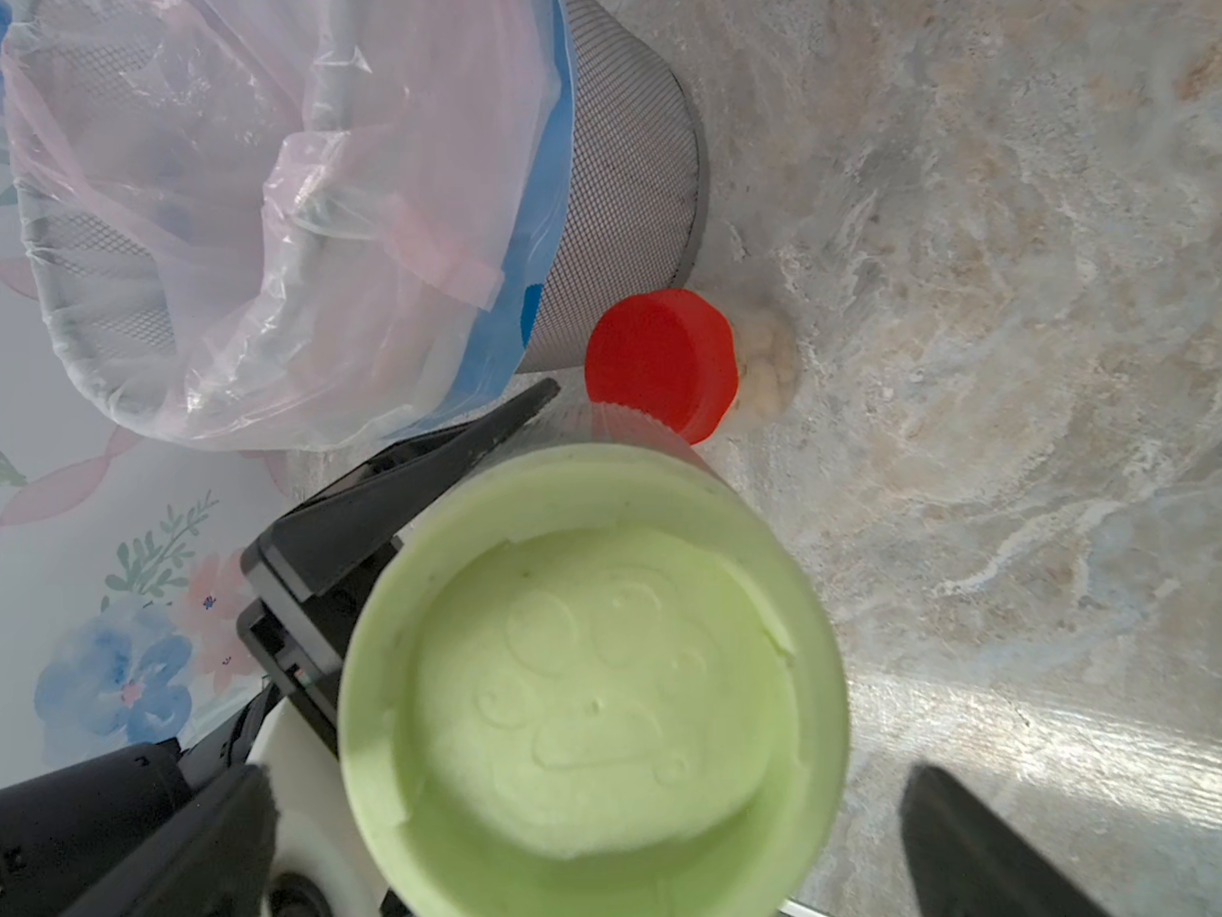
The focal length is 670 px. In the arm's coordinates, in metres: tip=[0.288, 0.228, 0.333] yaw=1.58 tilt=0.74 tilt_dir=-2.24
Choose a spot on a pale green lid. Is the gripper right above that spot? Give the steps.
Pale green lid: pixel (594, 694)
Spot straight below the gripper: (643, 765)
Gap right in the image: about -0.007 m
Gap up in the image: about 0.010 m
Image right, in the arm's axes = (cos(yaw), sin(yaw)) = (cos(1.58), sin(1.58)) = (-0.009, 1.000)
Image up, in the arm's axes = (-sin(yaw), cos(yaw)) = (-1.000, -0.009)
Move = gap right * image right + gap up * image up = -0.007 * (-0.009, 1.000) + 0.010 * (-1.000, -0.009) = (-0.010, -0.007) m
Goal = tip + move = (0.288, 0.228) + (-0.010, -0.007) = (0.278, 0.221) m
Length of the move = sqrt((-0.010)^2 + (-0.007)^2) = 0.012 m
Lined up (within 0.02 m)? 0.012 < 0.02, so yes
